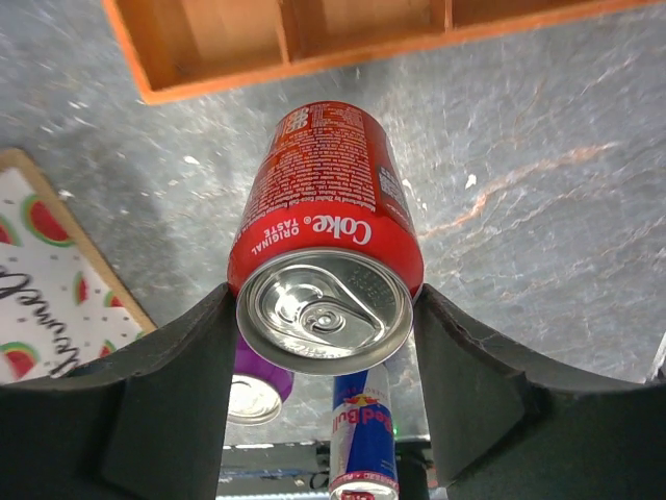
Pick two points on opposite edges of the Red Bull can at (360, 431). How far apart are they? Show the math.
Physical size: about 4.9 cm
Edges: (332, 431), (392, 431)
Apparent size = 392 - 332 = 60 px
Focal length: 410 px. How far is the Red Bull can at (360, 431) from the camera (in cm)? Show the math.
Depth = focal length * physical size / apparent size = 410 * 4.9 / 60 = 33.5 cm
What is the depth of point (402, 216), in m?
0.13
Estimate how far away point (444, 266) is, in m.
0.35
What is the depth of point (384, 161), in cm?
14.7
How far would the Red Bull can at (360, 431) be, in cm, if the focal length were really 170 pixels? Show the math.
Depth = focal length * physical size / apparent size = 170 * 4.9 / 60 = 13.9 cm
